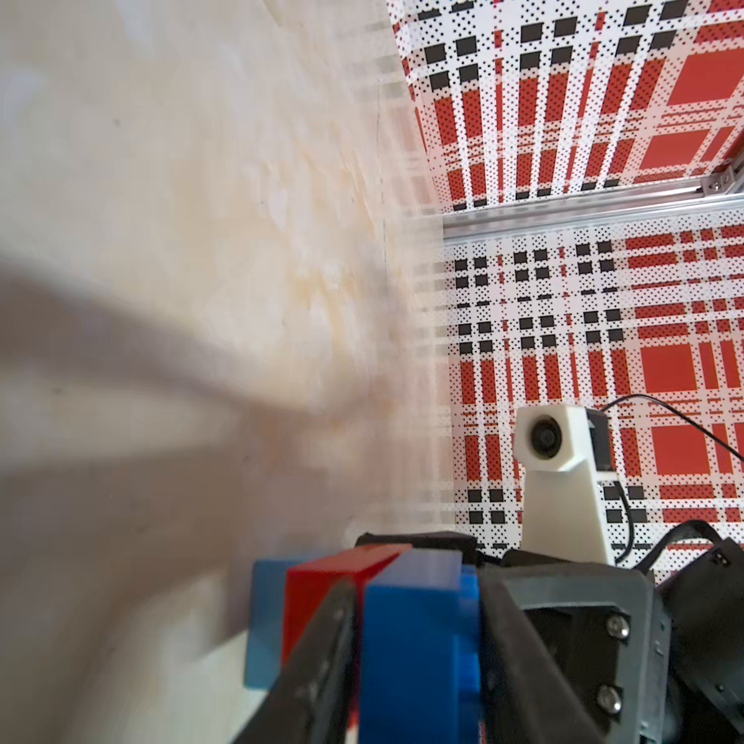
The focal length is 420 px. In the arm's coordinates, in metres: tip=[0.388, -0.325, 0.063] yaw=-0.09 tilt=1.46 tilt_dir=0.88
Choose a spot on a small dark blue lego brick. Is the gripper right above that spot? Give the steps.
Small dark blue lego brick: pixel (418, 668)
Where the gripper would land: (205, 604)
Offset right in the image ≈ -0.021 m, ignoring height (the point only appears right of the landing spot because of the viewpoint)
Offset up in the image ≈ -0.009 m
Image right, in the arm's axes = (cos(yaw), sin(yaw)) = (cos(-0.09), sin(-0.09)) = (0.996, -0.090)
Image up, in the arm's axes = (-sin(yaw), cos(yaw)) = (0.090, 0.996)
Move = offset right × image right + offset up × image up = -0.021 × (0.996, -0.090) + (-0.009) × (0.090, 0.996) = (-0.022, -0.007) m
Target = tip + move = (0.388, -0.325) + (-0.022, -0.007) = (0.366, -0.332) m
Distance to move = √((-0.022)² + (-0.007)²) = 0.023 m
Lined up (within 0.02 m)? 0.023 ≥ 0.02, so no
